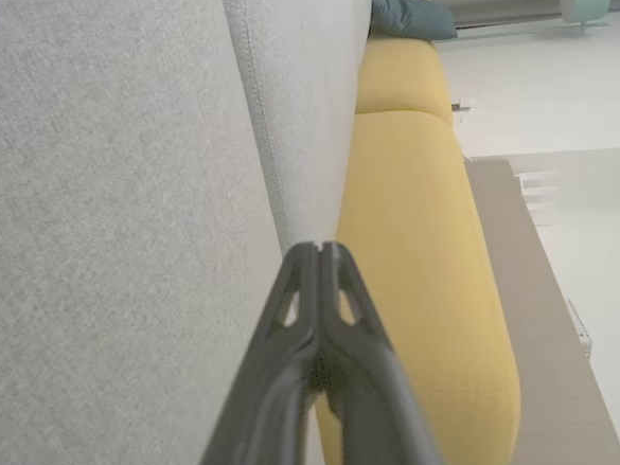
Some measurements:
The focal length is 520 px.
Q1. Checking: how far is the point at [480, 209] from my camera right now, in feet?
A1. 5.4 ft

Q2. Checking: how far is the point at [64, 160] from my camera right now, in feet?
A2. 0.6 ft

Q3. Checking: how far is the point at [513, 123] from my camera right now, in feet?
A3. 7.2 ft

Q4. Checking: how far is the point at [51, 377] from my camera right now, in feet?
A4. 0.6 ft

Q5. Checking: how far is the point at [618, 220] from my camera right now, in feet?
A5. 6.6 ft

Q6. Checking: how far is the point at [461, 131] from my camera right now, in feet?
A6. 7.2 ft

Q7. How far is the point at [513, 123] to the point at [618, 220], in feet?
A7. 1.9 ft

Q8. How far is the point at [461, 131] away from the point at [51, 377], in feet?
A8. 7.2 ft

